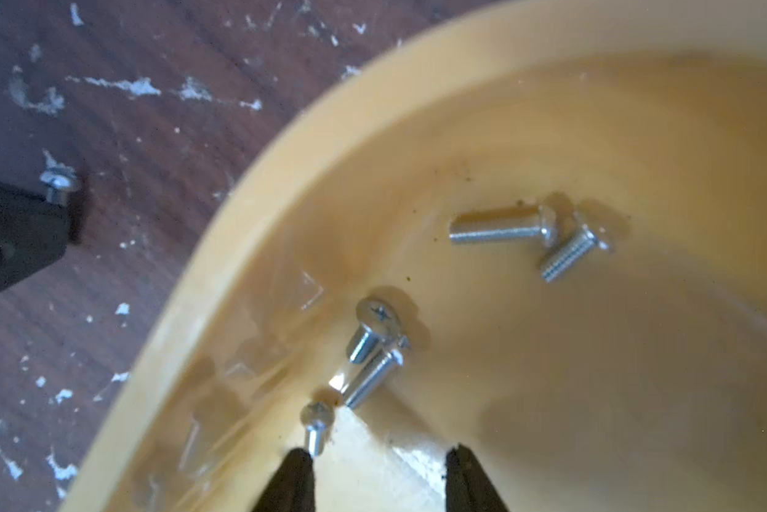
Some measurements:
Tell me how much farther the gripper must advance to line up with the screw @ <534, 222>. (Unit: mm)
26

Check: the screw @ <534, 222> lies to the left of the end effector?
No

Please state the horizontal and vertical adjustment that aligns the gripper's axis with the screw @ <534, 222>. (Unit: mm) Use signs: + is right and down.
(37, -49)

